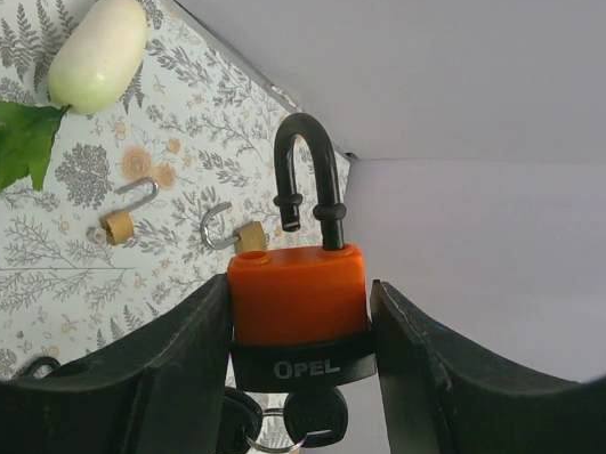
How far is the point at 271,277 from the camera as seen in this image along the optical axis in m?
0.131

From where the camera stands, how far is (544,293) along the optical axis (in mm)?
747

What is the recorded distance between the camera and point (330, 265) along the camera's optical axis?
13.1 cm

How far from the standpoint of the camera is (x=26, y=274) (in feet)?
1.267

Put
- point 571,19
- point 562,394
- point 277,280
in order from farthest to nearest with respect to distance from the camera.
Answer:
point 571,19 > point 277,280 > point 562,394

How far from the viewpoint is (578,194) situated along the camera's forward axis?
75.7 centimetres

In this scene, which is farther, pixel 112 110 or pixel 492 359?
pixel 112 110

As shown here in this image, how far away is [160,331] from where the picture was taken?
96mm

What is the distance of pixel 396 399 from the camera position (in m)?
0.103

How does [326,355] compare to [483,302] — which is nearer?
[326,355]

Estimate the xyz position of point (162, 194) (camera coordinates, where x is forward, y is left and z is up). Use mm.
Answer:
(509, 159, 37)

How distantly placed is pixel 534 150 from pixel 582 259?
0.654 ft

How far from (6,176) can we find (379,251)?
67.5 cm

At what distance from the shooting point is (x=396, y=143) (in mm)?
845

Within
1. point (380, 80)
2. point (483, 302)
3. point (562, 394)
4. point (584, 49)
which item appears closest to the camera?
point (562, 394)

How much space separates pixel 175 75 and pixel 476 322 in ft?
2.072

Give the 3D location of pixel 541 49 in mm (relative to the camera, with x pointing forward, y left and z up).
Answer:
(495, -266, 198)

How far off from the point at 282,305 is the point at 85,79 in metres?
0.331

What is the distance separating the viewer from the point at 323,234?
0.449 feet

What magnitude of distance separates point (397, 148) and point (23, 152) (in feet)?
2.201

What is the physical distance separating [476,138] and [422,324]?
2.394 ft

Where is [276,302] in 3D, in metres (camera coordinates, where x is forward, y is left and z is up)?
(0.133, 0.008, -0.022)
